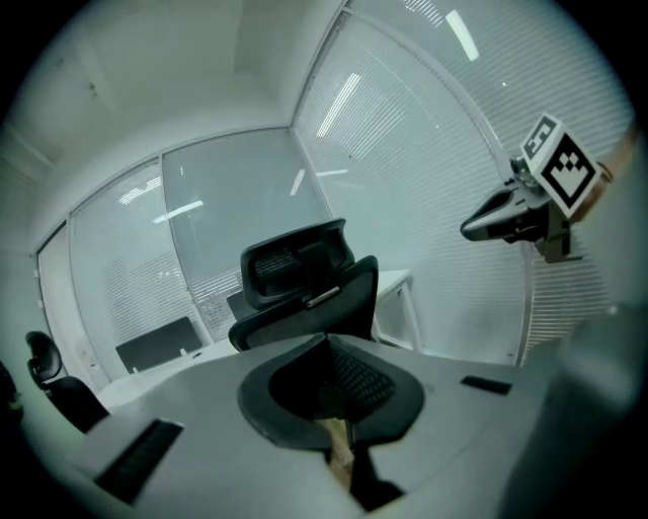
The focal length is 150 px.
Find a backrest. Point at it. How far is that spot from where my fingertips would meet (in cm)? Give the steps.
Where the fingertips would meet: at (334, 329), depth: about 11.0 cm
Backrest: at (294, 264), depth: about 40.1 cm
Ahead = object depth - fingertip depth = 40.1 - 11.0 = 29.1 cm
Right of the fingertips: about -8.9 cm
Down from the fingertips: about -4.1 cm
Distance = sqrt(ahead^2 + right^2 + down^2) = sqrt(29.1^2 + (-8.9)^2 + (-4.1)^2) = 30.7 cm
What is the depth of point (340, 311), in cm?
47.5
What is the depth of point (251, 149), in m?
1.144
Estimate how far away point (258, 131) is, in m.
1.183
